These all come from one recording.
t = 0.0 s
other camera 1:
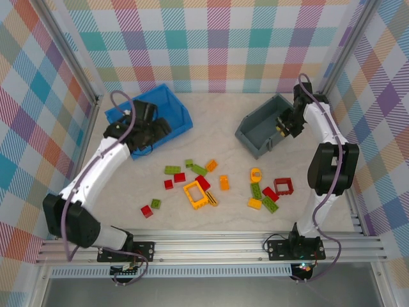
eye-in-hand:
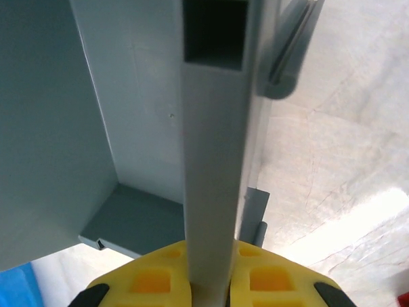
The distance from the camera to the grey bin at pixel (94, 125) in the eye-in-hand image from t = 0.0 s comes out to 22cm.
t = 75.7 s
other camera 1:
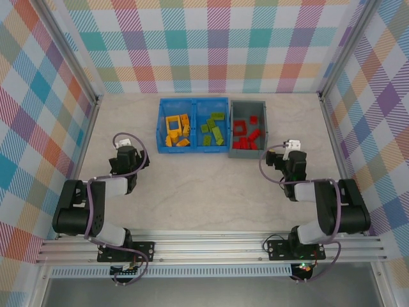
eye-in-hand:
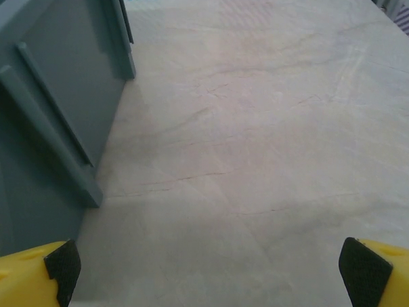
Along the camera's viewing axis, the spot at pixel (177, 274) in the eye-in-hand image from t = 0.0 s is 7cm out.
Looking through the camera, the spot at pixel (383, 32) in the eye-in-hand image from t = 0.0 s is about 15cm away.
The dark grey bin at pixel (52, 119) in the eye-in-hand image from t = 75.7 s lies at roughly 12cm from the camera.
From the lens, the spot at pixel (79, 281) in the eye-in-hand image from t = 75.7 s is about 15cm away.
